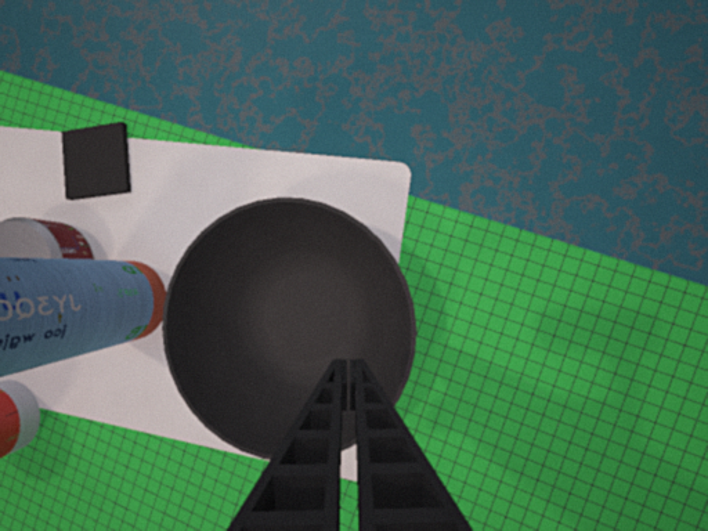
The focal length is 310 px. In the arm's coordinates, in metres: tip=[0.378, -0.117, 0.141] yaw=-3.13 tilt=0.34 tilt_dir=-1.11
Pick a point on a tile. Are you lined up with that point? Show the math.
Tile: at (96, 161)
Where the gripper would land: (368, 328)
Gap right in the image: about -0.240 m
Gap up in the image: about 0.140 m
Image right, in the arm's axes = (cos(yaw), sin(yaw)) = (cos(-3.13), sin(-3.13)) = (-1.000, -0.012)
Image up, in the arm's axes = (-sin(yaw), cos(yaw)) = (0.012, -1.000)
Move = gap right * image right + gap up * image up = -0.240 * (-1.000, -0.012) + 0.140 * (0.012, -1.000) = (0.242, -0.137) m
Target = tip + move = (0.378, -0.117) + (0.242, -0.137) = (0.620, -0.254) m
Distance to move = sqrt(0.242^2 + (-0.137)^2) = 0.278 m
Lined up (within 0.02 m)? 0.278 >= 0.02, so no
